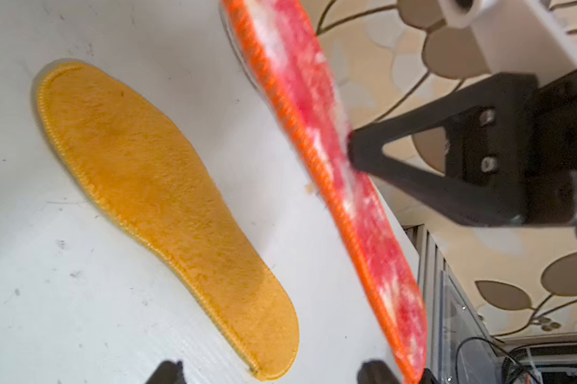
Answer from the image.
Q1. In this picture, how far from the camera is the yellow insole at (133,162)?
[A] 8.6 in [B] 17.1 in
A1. [A]

